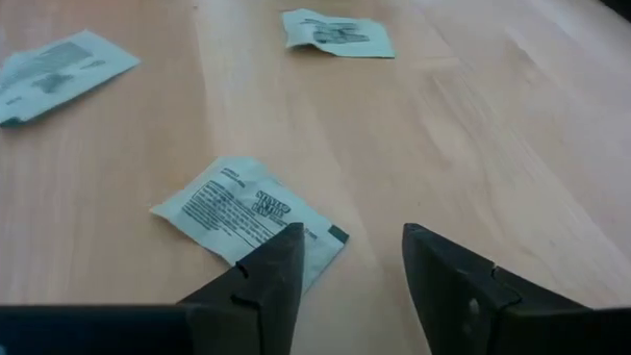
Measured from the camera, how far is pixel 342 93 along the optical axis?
162mm

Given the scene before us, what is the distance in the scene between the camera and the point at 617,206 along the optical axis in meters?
0.139

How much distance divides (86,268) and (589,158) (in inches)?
8.13

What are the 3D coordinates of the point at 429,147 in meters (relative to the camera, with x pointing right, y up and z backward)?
(0.050, 0.013, -0.147)

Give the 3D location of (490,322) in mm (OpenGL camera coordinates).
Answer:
(32, -26, -60)

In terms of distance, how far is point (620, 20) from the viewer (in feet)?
0.794

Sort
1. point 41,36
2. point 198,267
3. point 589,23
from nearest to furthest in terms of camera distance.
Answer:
1. point 198,267
2. point 41,36
3. point 589,23

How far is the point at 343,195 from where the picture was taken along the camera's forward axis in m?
0.128

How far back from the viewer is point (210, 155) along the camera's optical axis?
132 millimetres

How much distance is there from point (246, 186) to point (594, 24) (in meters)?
0.271

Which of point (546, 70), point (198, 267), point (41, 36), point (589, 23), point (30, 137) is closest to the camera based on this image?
point (198, 267)

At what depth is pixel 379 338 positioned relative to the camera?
9.9 cm

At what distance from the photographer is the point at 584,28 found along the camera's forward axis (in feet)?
0.751

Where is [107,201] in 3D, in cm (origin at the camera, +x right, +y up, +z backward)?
(-7.1, -0.8, -11.6)

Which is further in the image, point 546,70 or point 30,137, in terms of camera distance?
point 546,70

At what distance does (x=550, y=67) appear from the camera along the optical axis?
7.73 inches

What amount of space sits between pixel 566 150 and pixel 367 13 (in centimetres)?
13.5

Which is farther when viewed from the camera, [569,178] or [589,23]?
[589,23]

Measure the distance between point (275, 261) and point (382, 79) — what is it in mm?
125

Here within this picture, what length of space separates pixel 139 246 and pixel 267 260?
0.055 m

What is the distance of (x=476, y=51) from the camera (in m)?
0.197

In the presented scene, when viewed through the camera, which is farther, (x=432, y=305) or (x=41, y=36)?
(x=41, y=36)

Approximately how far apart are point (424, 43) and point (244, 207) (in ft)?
0.483
